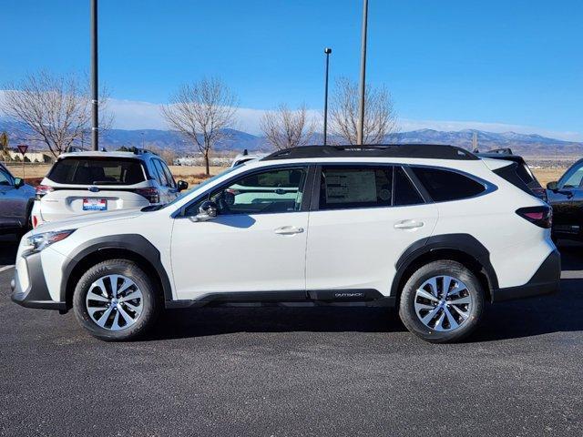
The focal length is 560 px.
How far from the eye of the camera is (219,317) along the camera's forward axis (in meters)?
6.02

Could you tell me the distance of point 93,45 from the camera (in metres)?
11.6

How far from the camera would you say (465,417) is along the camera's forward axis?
368 cm

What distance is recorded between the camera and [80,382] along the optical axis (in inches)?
165

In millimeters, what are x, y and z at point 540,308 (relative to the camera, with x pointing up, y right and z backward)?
(-1031, 2862, -6461)

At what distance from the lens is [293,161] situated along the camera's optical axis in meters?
5.30

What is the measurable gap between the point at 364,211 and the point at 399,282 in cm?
73

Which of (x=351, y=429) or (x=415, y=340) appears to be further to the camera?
(x=415, y=340)

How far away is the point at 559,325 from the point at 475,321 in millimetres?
1295

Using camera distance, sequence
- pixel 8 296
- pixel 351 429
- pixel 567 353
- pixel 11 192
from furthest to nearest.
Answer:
pixel 11 192
pixel 8 296
pixel 567 353
pixel 351 429

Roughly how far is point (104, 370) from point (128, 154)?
174 inches

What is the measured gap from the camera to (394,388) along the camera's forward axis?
414 centimetres

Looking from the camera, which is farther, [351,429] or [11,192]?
[11,192]

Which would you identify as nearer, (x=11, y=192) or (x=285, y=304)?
(x=285, y=304)

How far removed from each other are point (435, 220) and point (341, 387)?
1.81 meters

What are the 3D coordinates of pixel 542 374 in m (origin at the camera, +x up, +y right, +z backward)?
(-1.23, 1.97, -4.43)

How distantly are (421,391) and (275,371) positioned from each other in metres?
1.13

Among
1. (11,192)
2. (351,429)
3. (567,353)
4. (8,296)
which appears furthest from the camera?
(11,192)

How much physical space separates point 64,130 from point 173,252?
24403mm

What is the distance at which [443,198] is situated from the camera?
519 cm

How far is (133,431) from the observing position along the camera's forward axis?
347cm

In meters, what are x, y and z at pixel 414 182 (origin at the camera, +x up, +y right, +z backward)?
(0.33, 1.14, -5.21)

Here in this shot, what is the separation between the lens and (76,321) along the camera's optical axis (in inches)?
227
